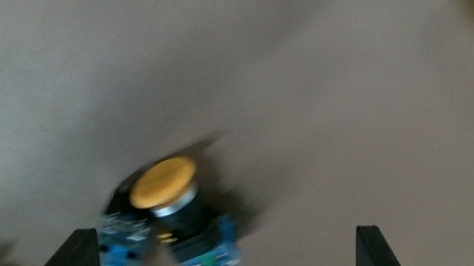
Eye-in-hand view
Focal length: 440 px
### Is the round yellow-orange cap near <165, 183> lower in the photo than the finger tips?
no

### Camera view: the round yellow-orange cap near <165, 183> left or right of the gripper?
left

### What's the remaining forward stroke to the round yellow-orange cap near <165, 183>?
about 84 millimeters

